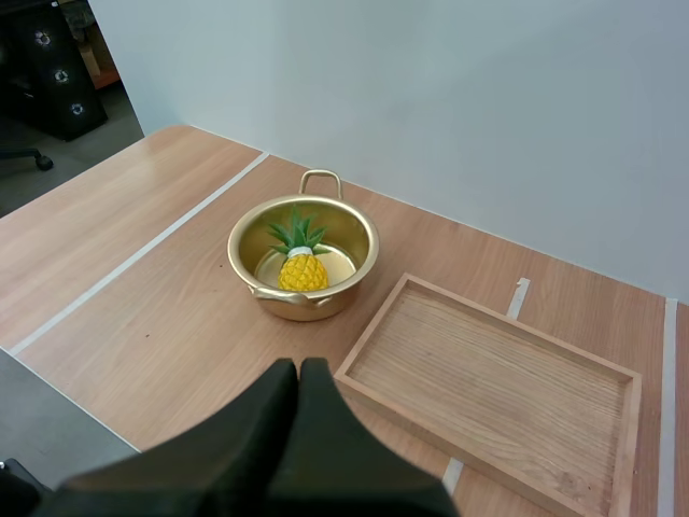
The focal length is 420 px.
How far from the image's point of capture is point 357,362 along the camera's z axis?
430 millimetres

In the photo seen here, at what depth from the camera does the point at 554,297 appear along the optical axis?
506mm

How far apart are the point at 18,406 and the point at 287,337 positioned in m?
1.17

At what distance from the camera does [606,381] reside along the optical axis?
16.50 inches

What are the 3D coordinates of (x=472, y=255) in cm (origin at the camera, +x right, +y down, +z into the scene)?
(16.4, -0.8, 55.2)

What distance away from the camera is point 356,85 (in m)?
0.54

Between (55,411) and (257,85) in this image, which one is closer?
(257,85)

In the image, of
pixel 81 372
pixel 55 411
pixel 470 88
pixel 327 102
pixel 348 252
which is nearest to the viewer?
pixel 81 372

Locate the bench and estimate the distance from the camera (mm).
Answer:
(162, 323), 469 mm

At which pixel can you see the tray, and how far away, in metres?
(490, 377), 0.421 metres

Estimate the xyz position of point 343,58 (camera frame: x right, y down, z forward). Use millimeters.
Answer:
(-5, -255, 523)

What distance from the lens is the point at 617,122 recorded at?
0.41 m

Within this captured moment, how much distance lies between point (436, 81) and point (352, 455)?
0.49 metres

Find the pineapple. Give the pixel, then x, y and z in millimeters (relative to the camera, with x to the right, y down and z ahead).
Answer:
(303, 271), at (-49, 11, 458)

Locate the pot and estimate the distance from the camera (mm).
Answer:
(242, 253), 471 mm

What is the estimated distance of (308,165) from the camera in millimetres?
681

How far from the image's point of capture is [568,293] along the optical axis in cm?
51.0

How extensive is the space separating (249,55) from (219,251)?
0.940 ft

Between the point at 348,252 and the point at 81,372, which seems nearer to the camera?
the point at 81,372

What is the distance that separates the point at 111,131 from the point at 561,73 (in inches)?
90.56

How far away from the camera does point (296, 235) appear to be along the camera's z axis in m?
0.48
